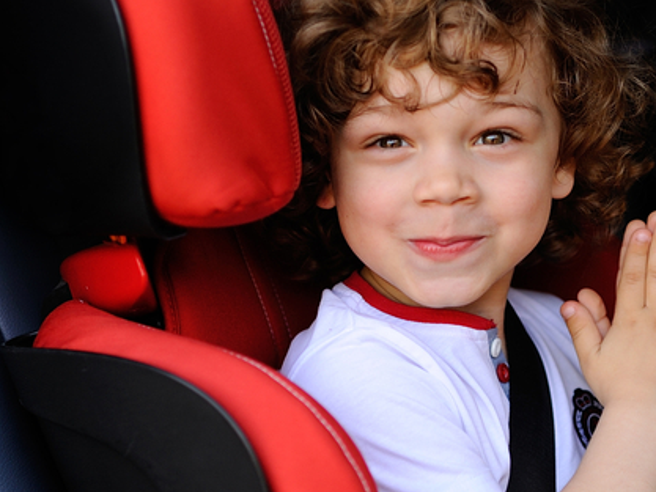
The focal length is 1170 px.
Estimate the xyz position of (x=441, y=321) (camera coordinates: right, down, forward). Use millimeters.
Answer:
(100, 67, 1026)

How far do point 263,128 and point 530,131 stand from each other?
0.88 feet

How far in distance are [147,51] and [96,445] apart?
0.99 feet

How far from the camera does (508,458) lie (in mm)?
997

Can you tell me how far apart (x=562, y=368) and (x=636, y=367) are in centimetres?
16

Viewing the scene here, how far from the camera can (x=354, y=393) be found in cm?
94

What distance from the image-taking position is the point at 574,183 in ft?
3.89

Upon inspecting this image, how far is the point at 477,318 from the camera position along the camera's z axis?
1.04 m

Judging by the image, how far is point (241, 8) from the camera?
84 centimetres

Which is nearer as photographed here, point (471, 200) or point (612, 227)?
point (471, 200)

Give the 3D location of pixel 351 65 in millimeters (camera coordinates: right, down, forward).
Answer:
(20, -152, 987)

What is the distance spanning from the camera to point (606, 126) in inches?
43.8

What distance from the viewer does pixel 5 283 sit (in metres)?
1.02

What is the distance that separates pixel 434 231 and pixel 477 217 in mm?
38

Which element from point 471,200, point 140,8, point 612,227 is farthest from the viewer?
point 612,227

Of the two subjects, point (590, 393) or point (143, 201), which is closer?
point (143, 201)

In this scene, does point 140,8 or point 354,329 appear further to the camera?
point 354,329

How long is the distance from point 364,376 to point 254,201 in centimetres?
19

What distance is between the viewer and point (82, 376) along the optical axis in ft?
2.88

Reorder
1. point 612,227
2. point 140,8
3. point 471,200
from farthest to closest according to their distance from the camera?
point 612,227 > point 471,200 > point 140,8

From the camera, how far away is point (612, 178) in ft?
3.83

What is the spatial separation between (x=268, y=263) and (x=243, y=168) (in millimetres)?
273

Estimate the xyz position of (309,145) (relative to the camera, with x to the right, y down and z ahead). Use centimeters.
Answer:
(-2, -9, 105)
